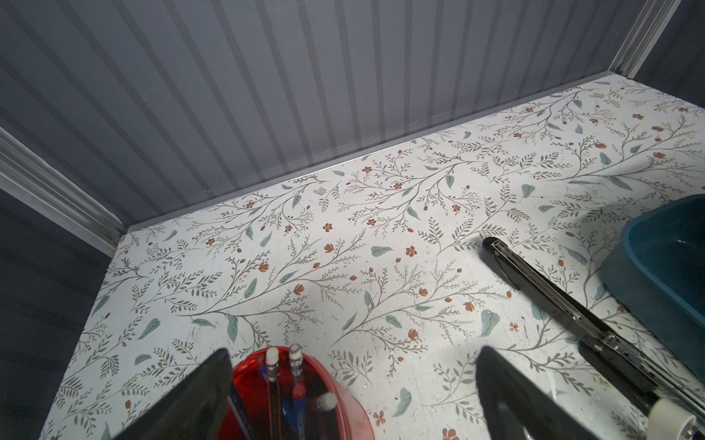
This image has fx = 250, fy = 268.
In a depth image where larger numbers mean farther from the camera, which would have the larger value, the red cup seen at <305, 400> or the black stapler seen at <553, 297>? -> the black stapler
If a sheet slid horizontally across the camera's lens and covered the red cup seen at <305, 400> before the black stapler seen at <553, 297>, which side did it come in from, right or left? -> left
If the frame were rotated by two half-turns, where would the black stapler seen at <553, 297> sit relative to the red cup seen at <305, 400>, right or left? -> right
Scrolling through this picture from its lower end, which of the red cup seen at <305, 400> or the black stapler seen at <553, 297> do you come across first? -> the red cup
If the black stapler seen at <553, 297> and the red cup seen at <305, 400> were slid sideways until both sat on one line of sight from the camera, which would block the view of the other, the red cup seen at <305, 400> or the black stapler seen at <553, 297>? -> the red cup
